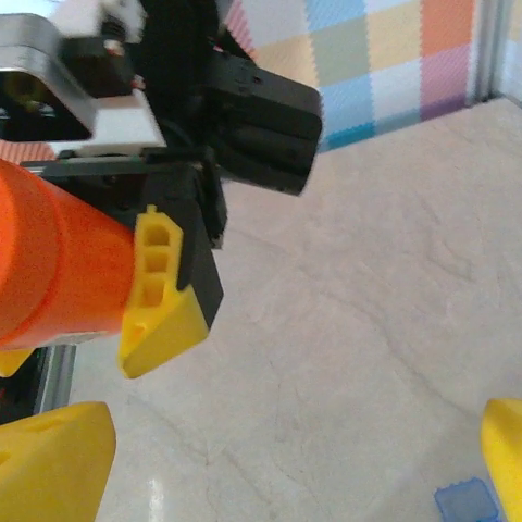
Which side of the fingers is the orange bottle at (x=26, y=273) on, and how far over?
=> Left: 6.2 cm
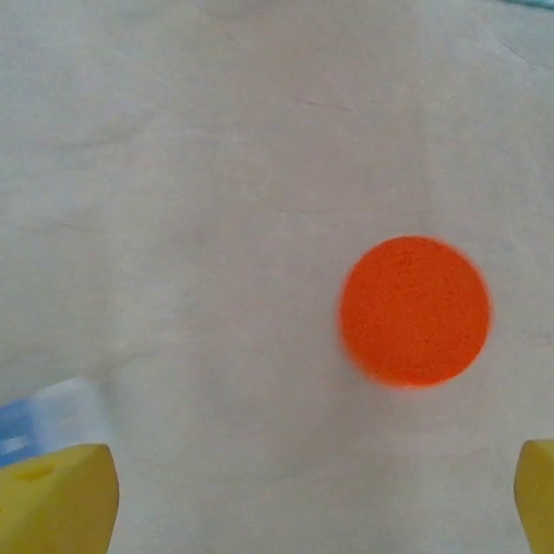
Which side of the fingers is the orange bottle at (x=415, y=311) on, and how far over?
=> Right: 3.3 cm
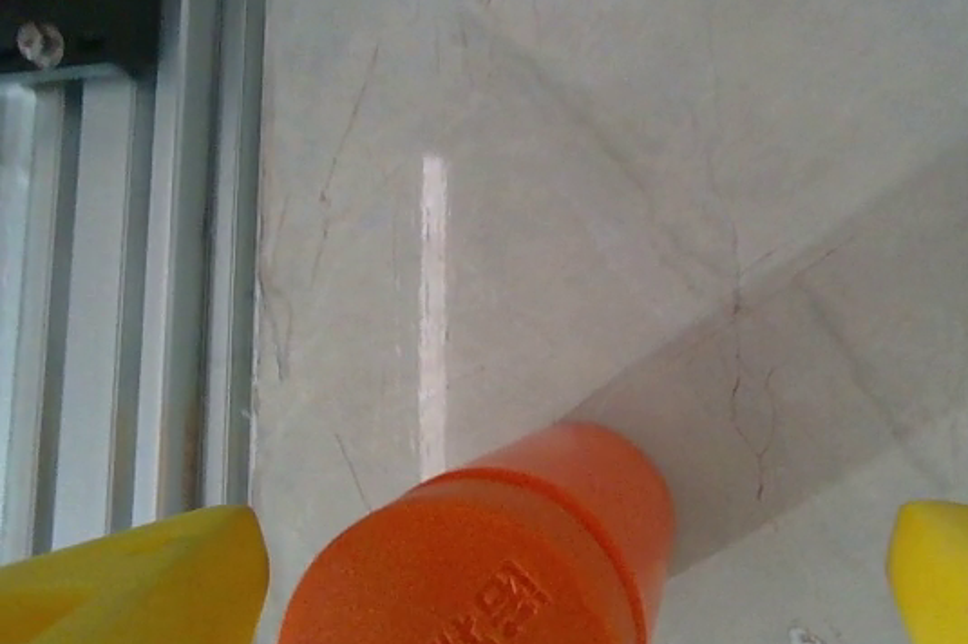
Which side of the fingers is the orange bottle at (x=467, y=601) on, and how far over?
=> Left: 1.5 cm
